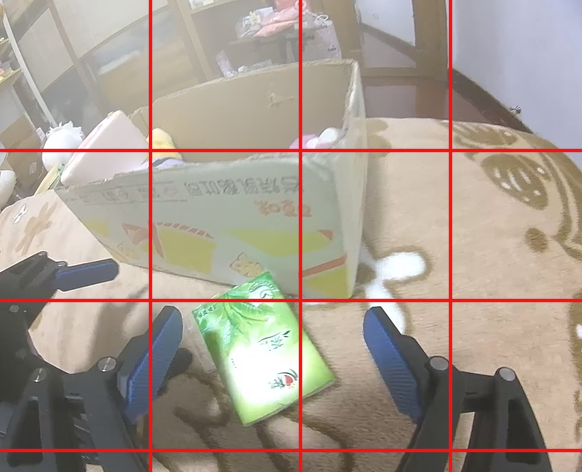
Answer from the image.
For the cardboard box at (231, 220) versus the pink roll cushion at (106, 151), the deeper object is the pink roll cushion.
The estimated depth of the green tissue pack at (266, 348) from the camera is 13 centimeters.
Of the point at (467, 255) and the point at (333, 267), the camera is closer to the point at (333, 267).
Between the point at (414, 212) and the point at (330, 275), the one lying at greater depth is the point at (414, 212).
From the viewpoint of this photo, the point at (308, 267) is 14 centimeters away.
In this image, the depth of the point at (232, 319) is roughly 14 centimeters.
